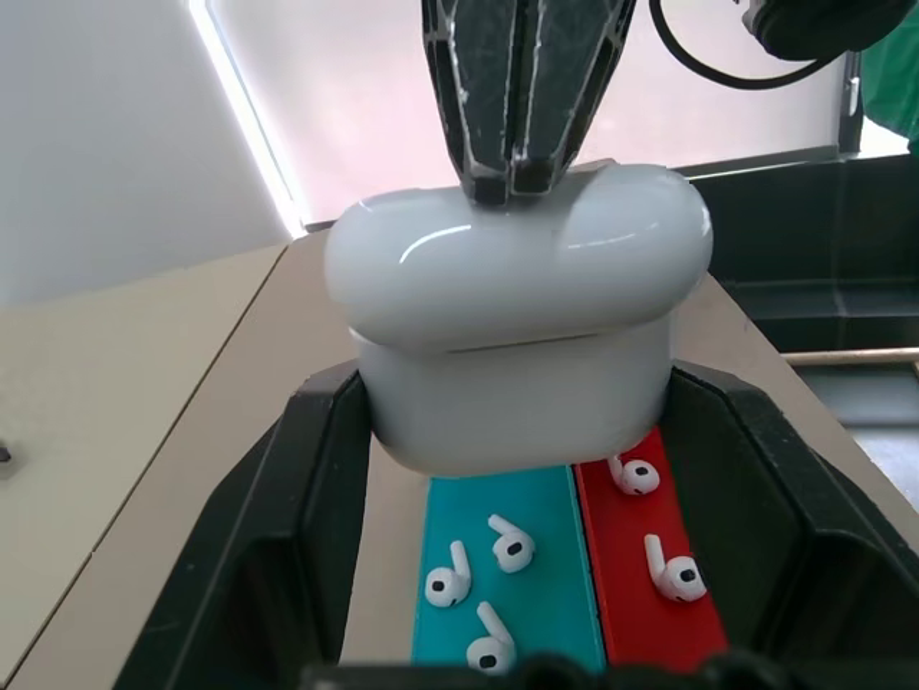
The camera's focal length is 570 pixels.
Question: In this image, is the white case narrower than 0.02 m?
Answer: No.

